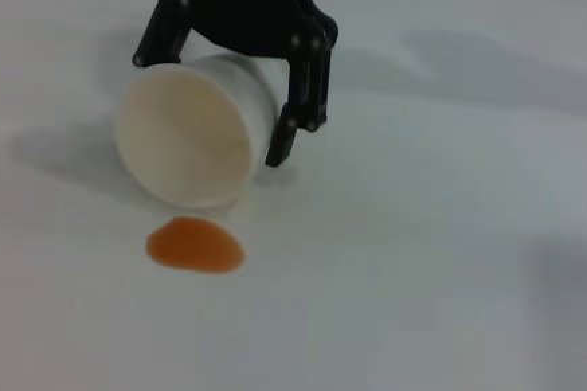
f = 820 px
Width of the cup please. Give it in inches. I'd say 3.2in.
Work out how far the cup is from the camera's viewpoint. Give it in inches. Roughly 15.7in.
